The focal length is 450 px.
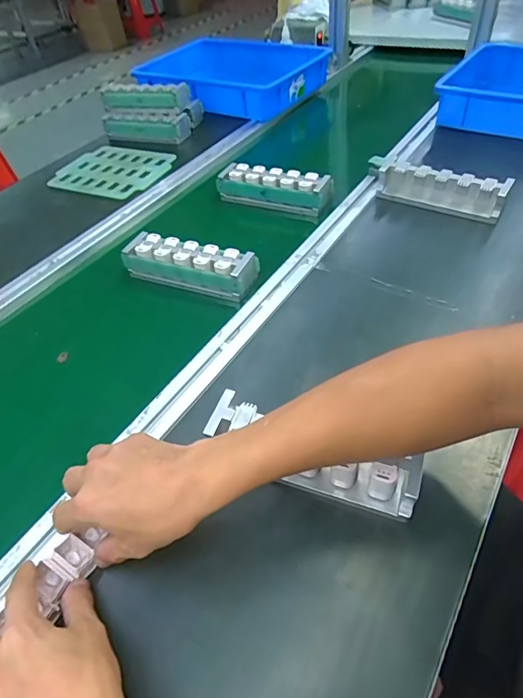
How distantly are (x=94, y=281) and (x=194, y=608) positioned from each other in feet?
1.615

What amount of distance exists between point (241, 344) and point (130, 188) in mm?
486

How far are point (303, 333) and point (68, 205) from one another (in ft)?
1.798

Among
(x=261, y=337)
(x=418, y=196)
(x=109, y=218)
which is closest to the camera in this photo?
(x=261, y=337)

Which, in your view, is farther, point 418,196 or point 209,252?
point 418,196

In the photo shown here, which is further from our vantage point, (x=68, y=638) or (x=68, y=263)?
(x=68, y=263)

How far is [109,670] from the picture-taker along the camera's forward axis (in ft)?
0.942

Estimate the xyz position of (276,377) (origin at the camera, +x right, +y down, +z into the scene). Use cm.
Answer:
(1.7, 3.1, 49.6)

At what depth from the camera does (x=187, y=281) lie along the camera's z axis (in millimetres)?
626

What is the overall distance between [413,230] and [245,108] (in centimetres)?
55.0

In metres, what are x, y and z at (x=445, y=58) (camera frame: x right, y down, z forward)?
(0.523, -0.825, 1.268)

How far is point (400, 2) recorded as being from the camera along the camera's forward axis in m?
1.485

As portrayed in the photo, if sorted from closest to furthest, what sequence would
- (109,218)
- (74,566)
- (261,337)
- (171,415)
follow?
(74,566), (171,415), (261,337), (109,218)

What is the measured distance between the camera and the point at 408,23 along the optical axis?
1.414 metres

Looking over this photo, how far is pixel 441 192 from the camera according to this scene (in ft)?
2.250

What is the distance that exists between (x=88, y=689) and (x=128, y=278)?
1.706 ft

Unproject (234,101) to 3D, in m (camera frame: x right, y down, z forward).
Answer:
(-0.061, -0.561, 1.014)

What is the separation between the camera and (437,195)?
69.0 cm

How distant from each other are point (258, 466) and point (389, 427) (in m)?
0.093

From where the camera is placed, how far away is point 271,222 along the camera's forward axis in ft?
2.629

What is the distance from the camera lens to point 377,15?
4.824 feet

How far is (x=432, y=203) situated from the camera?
696mm
